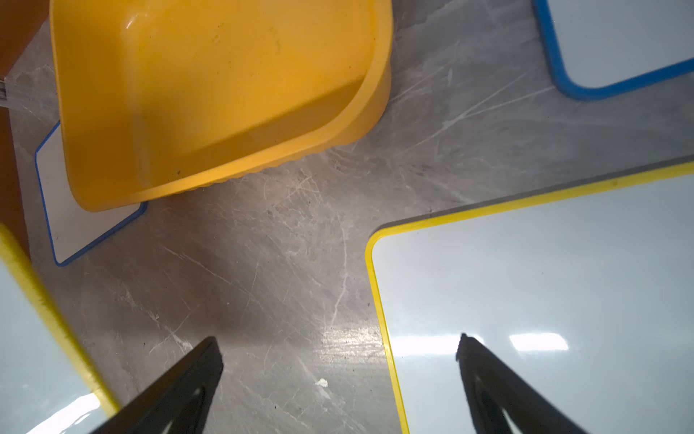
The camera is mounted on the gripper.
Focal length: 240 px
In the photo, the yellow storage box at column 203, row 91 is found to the left of the gripper.
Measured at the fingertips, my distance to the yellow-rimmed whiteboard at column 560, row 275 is 15.0 centimetres.
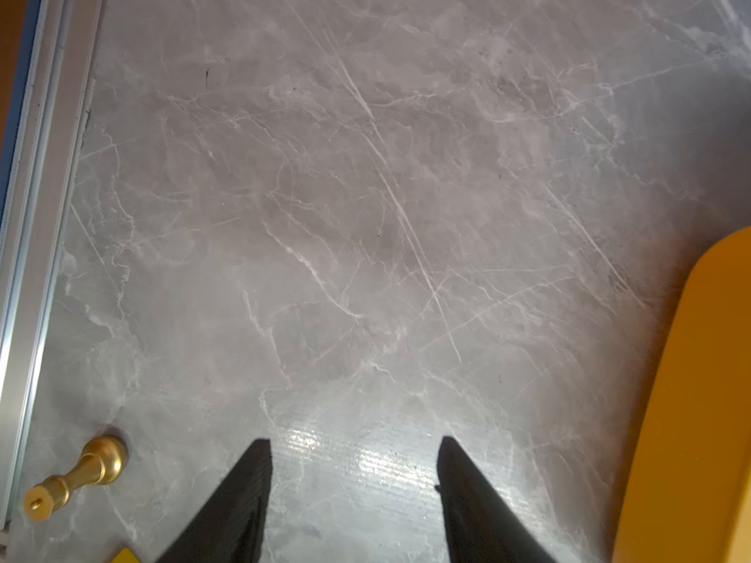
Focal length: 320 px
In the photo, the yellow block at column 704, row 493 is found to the right of the gripper.
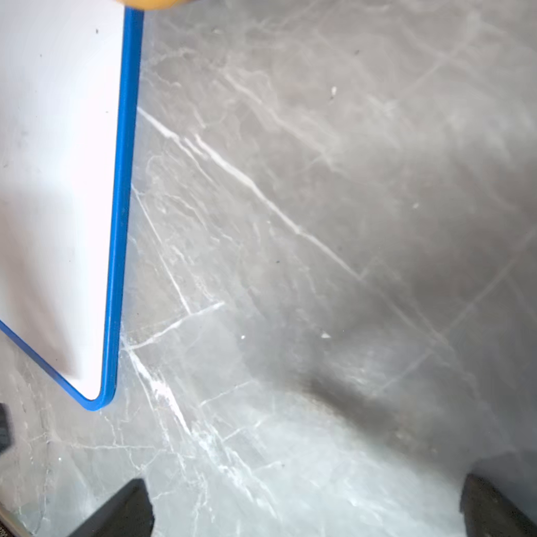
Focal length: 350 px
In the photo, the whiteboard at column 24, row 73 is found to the left of the gripper.
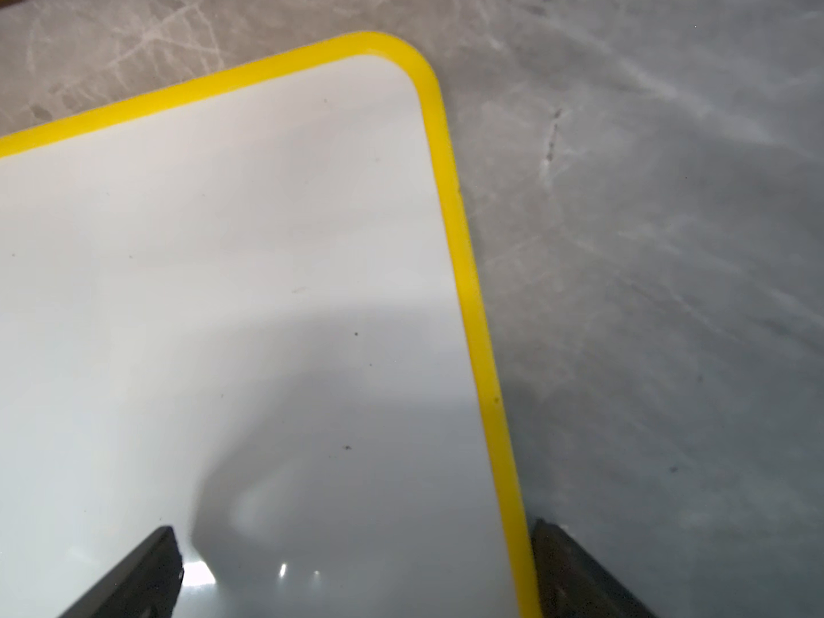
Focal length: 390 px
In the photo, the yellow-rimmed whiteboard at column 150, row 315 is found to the left of the gripper.
